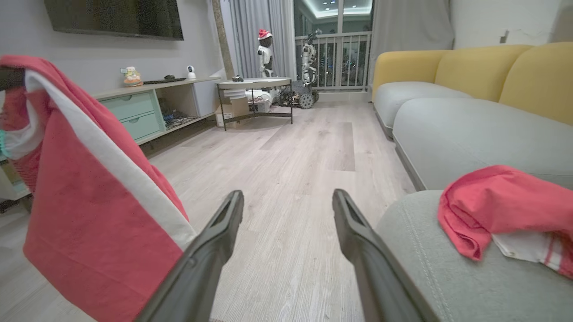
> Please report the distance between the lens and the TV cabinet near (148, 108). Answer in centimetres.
166.2 cm
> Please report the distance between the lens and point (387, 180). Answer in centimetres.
125.0 cm
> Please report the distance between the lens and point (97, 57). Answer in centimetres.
162.9 cm
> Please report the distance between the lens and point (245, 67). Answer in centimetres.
378.7 cm
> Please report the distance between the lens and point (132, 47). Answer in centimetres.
190.2 cm
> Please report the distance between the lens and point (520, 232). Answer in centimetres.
29.9 cm
